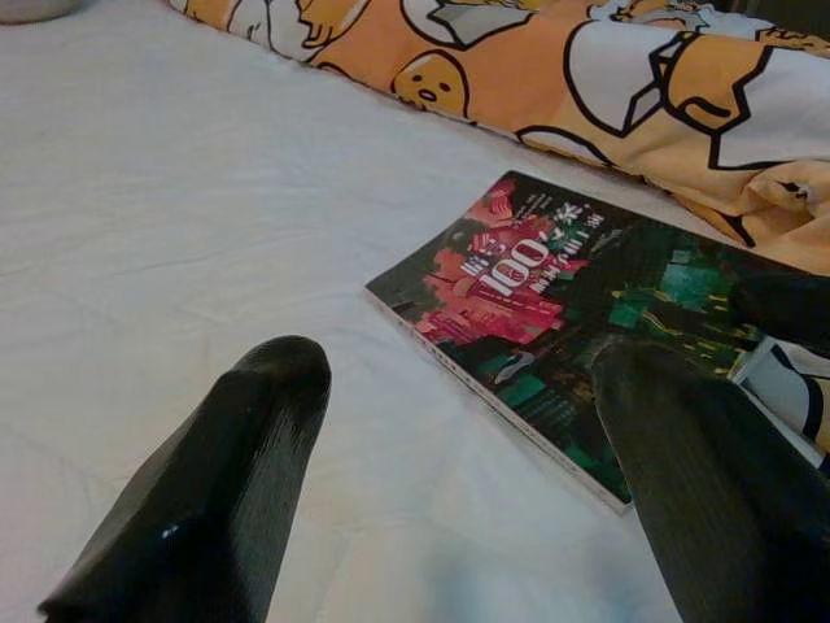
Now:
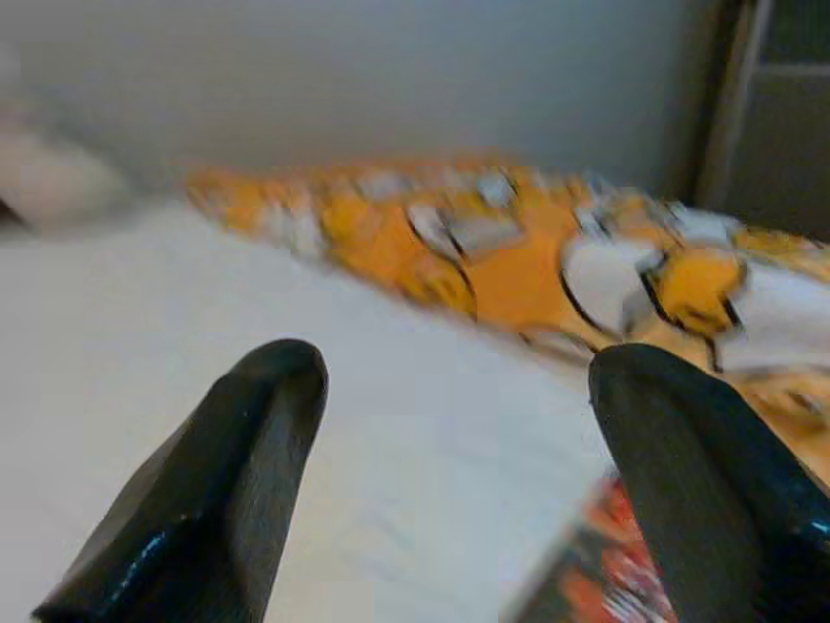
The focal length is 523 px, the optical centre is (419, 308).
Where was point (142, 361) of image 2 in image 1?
[122, 158]
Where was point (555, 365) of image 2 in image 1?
[551, 167]
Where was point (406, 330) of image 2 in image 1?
[398, 131]
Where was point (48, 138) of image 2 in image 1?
out of view
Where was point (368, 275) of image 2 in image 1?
[358, 75]
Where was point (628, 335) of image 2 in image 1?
[633, 133]
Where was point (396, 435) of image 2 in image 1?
[388, 229]
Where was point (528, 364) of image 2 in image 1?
[524, 166]
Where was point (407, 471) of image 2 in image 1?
[400, 261]
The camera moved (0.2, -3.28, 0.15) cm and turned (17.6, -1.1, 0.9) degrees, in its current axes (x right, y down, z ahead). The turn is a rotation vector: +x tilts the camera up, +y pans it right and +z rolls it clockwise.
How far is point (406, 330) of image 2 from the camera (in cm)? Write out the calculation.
Same point in image 1: (398, 131)
Lens distortion: small
Corrected for the turn = (398, 131) rotated by (-17.6, 1.1, -0.9) degrees = (408, 298)
Parallax in y = 298 - 330 = -32 px
Pixels from centre = 298 - 308 = -10 px
Depth = (focal length * move down - pixels from centre * move ahead) / parallax = (523 * (-3.28) - (-10) * 0.15) / (-32) = (-1715.44 - (-1.5)) / (-32) = -1713.94 / (-32) = 53.6 cm
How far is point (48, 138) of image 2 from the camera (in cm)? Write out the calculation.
Same point in image 1: out of view, so can't triangulate
Estimated depth ≈ 85.2 cm
